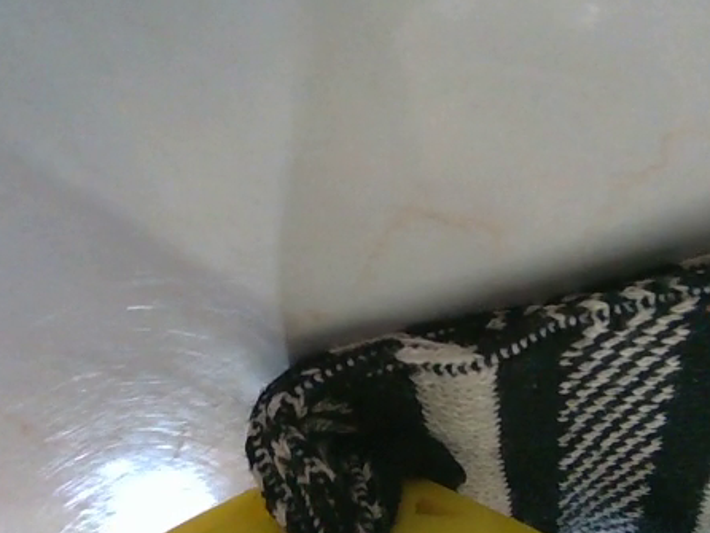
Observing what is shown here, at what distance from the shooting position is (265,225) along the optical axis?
0.065 metres

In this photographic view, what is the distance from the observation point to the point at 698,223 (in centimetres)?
7.9

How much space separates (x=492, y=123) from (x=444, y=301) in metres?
0.026

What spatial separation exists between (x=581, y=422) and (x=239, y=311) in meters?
0.050

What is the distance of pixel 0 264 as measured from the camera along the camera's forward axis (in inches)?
2.42

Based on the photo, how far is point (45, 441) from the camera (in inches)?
3.30

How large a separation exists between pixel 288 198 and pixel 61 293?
0.087ft

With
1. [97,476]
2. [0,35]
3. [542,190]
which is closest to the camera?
[0,35]

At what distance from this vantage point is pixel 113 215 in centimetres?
6.0

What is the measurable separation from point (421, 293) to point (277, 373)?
22 millimetres

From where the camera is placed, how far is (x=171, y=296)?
2.73 inches

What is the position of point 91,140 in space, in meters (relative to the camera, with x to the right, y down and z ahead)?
(-0.023, -0.011, 0.054)

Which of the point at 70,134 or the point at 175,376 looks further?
the point at 175,376

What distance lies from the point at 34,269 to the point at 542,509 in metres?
0.084

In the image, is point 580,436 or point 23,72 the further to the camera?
point 580,436

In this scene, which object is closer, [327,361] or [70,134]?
[70,134]

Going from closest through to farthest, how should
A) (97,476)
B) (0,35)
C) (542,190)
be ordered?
1. (0,35)
2. (542,190)
3. (97,476)

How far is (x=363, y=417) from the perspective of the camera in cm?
7.9

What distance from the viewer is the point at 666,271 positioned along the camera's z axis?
0.081m

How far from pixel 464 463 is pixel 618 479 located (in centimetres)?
2.9

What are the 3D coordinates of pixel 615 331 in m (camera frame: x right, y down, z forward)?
(0.031, 0.008, 0.076)

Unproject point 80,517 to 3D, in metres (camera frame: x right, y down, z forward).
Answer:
(-0.045, 0.042, 0.101)

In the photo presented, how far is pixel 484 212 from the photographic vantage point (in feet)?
0.229
